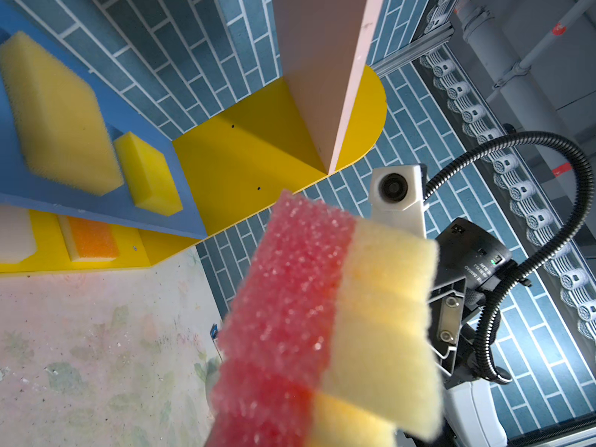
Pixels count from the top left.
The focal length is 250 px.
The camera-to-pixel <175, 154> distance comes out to 47.6 cm.
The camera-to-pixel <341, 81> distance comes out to 24.9 cm.
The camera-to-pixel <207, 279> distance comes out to 79.5 cm.
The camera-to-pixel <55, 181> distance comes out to 18.5 cm.
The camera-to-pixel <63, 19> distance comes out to 35.6 cm.
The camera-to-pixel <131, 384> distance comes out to 32.9 cm.
